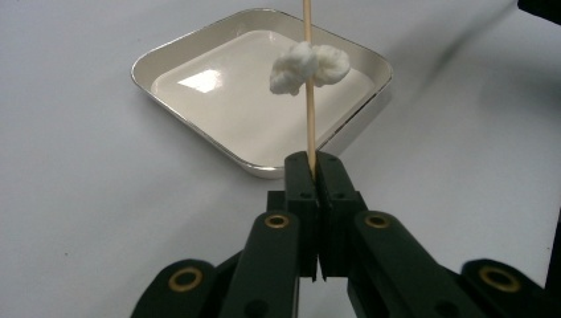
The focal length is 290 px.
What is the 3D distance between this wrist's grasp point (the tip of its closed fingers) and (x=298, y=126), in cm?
8.7

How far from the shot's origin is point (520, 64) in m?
0.264

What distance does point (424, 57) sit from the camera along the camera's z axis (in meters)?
0.264

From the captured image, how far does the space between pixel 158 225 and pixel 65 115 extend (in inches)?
4.48

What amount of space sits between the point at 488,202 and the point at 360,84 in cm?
12.0

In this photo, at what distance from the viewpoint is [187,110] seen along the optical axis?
0.198m

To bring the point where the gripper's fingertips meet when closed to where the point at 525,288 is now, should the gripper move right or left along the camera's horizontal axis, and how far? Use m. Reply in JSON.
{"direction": "right", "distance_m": 0.037}

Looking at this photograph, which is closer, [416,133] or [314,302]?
[314,302]

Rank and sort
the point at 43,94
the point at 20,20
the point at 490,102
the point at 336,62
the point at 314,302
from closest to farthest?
the point at 336,62
the point at 314,302
the point at 43,94
the point at 490,102
the point at 20,20

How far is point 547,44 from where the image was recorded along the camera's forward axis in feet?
0.947

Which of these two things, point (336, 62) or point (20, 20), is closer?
point (336, 62)

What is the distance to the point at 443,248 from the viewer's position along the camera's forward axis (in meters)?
0.146

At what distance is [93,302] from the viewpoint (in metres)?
0.123

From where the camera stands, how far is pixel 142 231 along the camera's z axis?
0.473 feet

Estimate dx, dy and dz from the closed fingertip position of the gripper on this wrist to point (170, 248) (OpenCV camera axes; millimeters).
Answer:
(-64, 36, 26)

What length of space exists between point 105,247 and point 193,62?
0.155 meters

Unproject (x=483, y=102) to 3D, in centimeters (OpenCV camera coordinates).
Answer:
(16.0, -4.5, 22.5)

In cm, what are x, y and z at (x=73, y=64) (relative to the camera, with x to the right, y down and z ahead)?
(-16.7, -7.6, 22.9)

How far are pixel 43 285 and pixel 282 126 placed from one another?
0.148 meters

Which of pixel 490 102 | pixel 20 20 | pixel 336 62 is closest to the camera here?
pixel 336 62

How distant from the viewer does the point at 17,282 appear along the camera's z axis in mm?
126

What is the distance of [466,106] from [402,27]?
128 millimetres

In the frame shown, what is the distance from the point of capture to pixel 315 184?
92 mm

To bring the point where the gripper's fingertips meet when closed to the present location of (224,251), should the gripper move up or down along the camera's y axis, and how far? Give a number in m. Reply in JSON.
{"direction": "down", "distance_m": 0.037}

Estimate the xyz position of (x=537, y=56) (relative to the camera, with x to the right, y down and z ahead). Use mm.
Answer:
(246, -98, 273)

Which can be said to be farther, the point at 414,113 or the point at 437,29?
the point at 437,29

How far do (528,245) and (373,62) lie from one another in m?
0.156
